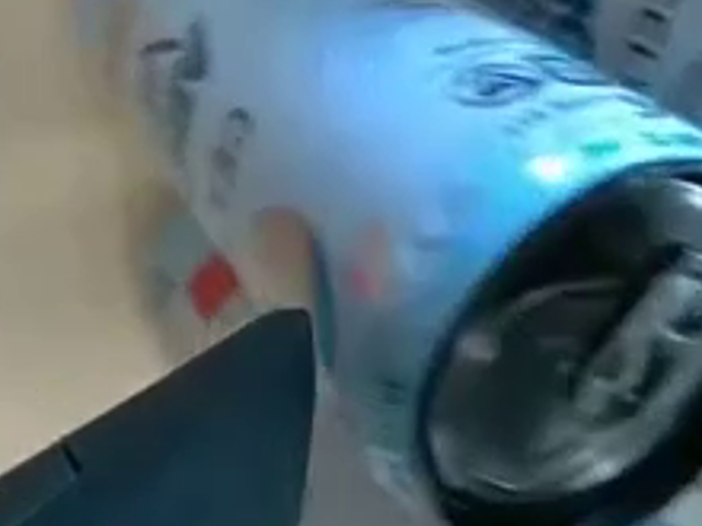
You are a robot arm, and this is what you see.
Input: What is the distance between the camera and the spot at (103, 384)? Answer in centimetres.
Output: The z-distance from the camera to the spot at (103, 384) is 28.1 centimetres.
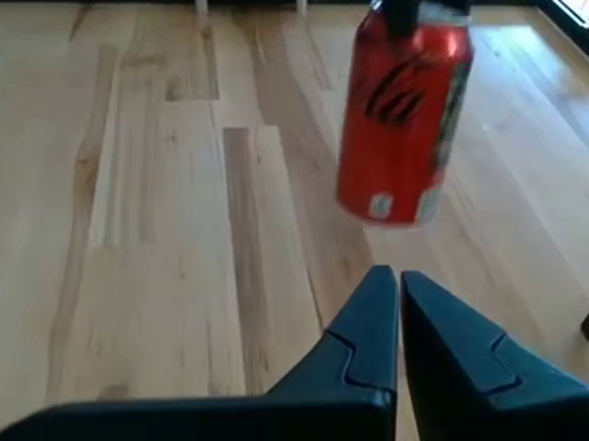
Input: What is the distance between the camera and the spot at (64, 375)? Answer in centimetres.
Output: The z-distance from the camera to the spot at (64, 375) is 28.3 centimetres.
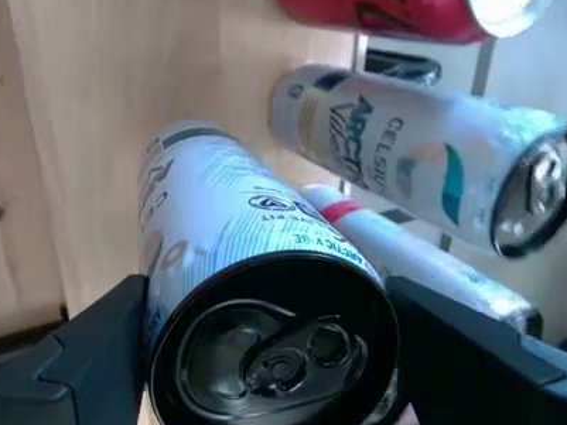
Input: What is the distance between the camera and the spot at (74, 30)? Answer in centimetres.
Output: The z-distance from the camera to the spot at (74, 30) is 21.3 centimetres.
